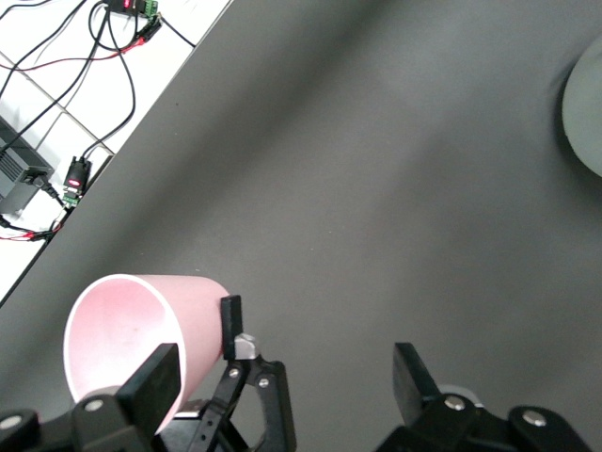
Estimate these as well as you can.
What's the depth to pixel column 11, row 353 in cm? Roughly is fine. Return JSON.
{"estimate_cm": 72}
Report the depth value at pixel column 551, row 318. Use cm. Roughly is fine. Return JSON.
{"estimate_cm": 59}
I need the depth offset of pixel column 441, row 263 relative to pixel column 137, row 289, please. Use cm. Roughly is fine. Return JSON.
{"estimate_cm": 37}
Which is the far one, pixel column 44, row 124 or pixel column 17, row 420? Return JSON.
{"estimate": "pixel column 44, row 124"}
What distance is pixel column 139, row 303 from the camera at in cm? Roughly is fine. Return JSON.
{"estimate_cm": 24}
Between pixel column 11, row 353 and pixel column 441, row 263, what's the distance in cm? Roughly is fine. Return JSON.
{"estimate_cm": 84}
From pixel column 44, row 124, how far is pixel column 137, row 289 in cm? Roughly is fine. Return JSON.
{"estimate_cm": 60}
